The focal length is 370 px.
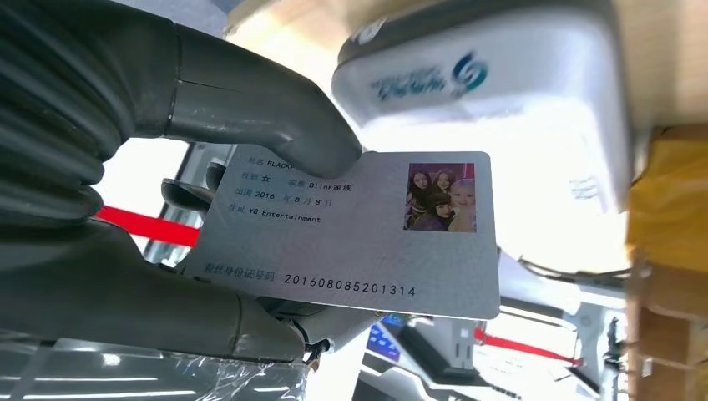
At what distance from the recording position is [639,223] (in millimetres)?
146

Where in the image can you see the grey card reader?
[493,75]
